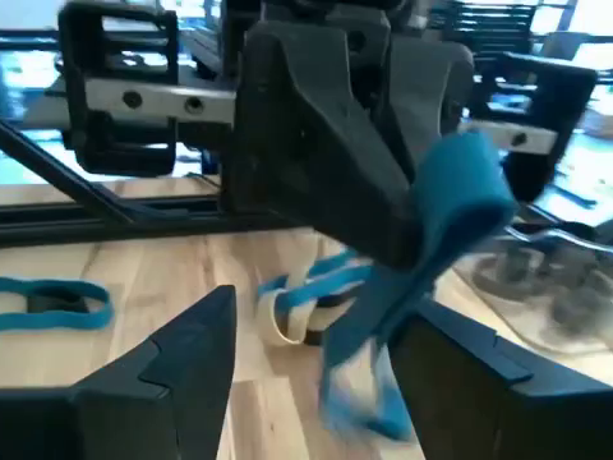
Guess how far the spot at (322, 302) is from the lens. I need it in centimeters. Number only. 36.8
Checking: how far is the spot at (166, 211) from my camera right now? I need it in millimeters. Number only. 470
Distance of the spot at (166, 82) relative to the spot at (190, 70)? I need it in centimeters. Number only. 1.3
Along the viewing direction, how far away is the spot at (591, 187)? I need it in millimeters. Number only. 2932
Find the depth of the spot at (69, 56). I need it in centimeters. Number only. 12.2
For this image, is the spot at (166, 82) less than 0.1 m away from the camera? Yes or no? No.
